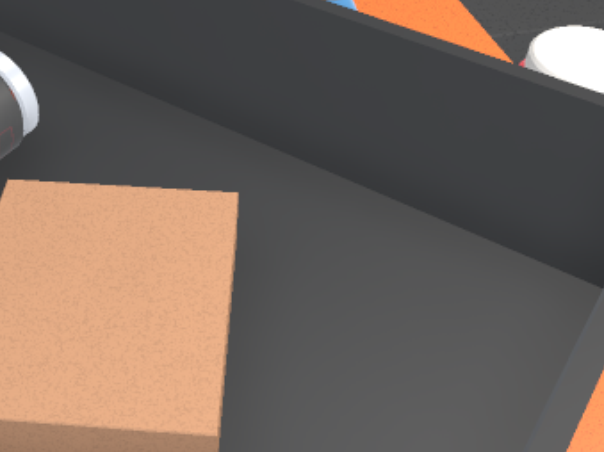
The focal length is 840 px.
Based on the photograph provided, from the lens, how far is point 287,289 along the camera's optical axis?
0.505 metres

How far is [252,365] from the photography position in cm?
46.3

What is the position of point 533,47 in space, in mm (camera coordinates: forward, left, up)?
(544, -142, 110)

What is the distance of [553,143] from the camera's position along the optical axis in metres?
0.486

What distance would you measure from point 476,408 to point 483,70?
18.4 cm

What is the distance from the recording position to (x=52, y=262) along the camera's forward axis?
0.450 metres

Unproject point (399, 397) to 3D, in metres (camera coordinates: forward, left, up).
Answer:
(0.457, -0.052, -0.092)

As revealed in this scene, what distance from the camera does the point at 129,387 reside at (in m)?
0.397

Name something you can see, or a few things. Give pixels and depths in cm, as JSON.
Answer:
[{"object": "box", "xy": [91, 331], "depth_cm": 41.8}]

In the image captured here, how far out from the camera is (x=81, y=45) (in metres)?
0.641

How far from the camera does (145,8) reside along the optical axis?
0.583 metres

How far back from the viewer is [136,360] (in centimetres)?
40.8
